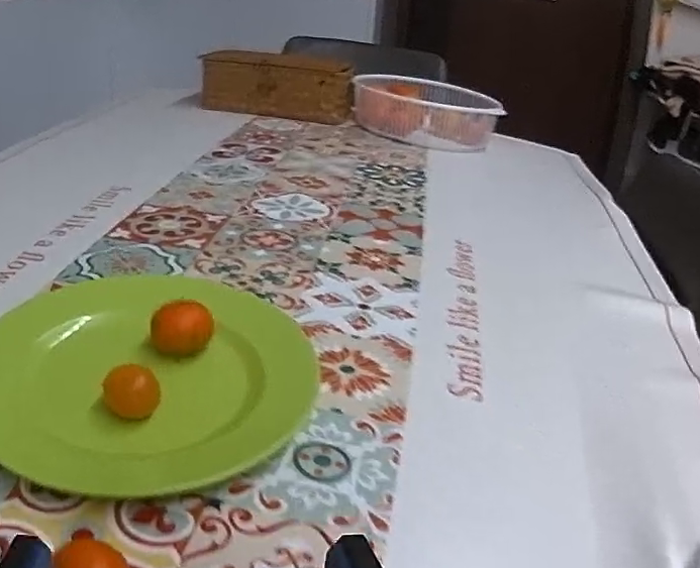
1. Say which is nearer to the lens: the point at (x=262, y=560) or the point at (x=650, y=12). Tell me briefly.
It looks like the point at (x=262, y=560) is nearer.
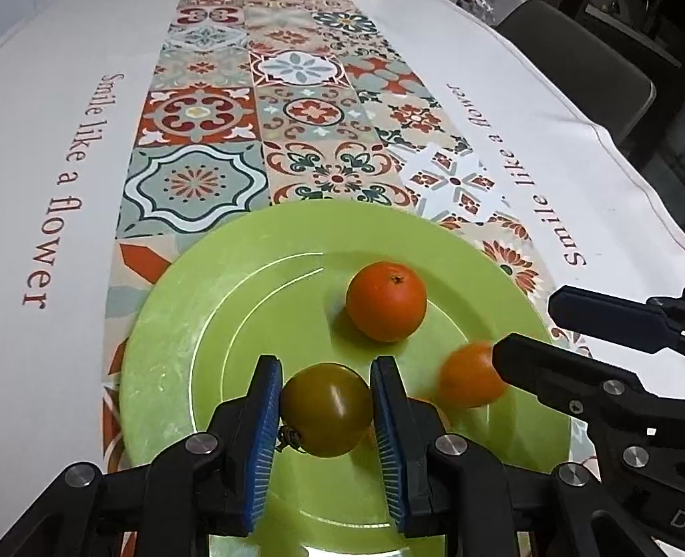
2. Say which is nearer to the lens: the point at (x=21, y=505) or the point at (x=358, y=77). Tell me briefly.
It looks like the point at (x=21, y=505) is nearer.
